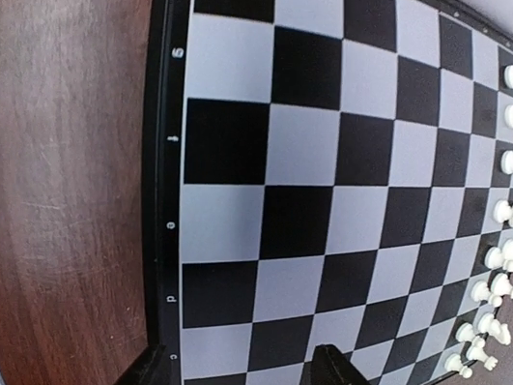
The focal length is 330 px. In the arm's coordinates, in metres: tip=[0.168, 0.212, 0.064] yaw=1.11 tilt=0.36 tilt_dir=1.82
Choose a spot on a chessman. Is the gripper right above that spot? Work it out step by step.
Chessman: pixel (506, 257)
Where the gripper would land: (212, 301)
Error right in the image ≈ 0.220 m
Error up in the image ≈ -0.019 m (measured in the arm's xy plane; from this camera angle, the point appears above the landing spot)
Image right, in the arm's axes = (cos(yaw), sin(yaw)) = (cos(1.11), sin(1.11)) = (0.445, 0.896)
Image up, in the arm's axes = (-sin(yaw), cos(yaw)) = (-0.896, 0.445)
Move = error right × image right + error up × image up = 0.220 × (0.445, 0.896) + (-0.019) × (-0.896, 0.445) = (0.115, 0.189) m
Target = tip + move = (0.168, 0.212) + (0.115, 0.189) = (0.283, 0.401) m
Distance to move = √(0.115² + 0.189²) = 0.221 m
Lined up (within 0.02 m)? 0.221 ≥ 0.02, so no
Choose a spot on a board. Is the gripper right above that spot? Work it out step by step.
Board: pixel (334, 133)
Where the gripper would land: (212, 301)
Error right in the image ≈ 0.053 m
Error up in the image ≈ 0.068 m
Image right, in the arm's axes = (cos(yaw), sin(yaw)) = (cos(1.11), sin(1.11)) = (0.445, 0.896)
Image up, in the arm's axes = (-sin(yaw), cos(yaw)) = (-0.896, 0.445)
Move = error right × image right + error up × image up = 0.053 × (0.445, 0.896) + 0.068 × (-0.896, 0.445) = (-0.037, 0.078) m
Target = tip + move = (0.168, 0.212) + (-0.037, 0.078) = (0.131, 0.290) m
Distance to move = √((-0.037)² + 0.078²) = 0.086 m
Lined up (within 0.02 m)? 0.086 ≥ 0.02, so no
